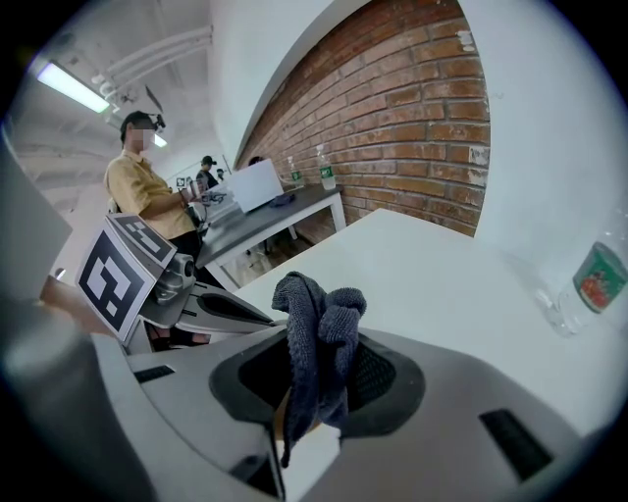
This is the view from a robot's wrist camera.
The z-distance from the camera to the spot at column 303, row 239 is 1.79 meters.
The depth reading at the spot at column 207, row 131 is 2.67 meters.
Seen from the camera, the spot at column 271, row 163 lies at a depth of 0.79 meters.
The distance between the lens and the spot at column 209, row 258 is 0.54 meters.
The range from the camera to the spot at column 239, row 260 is 1.98 meters.
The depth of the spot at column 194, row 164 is 2.93 meters.
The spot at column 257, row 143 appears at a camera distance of 1.40 meters.
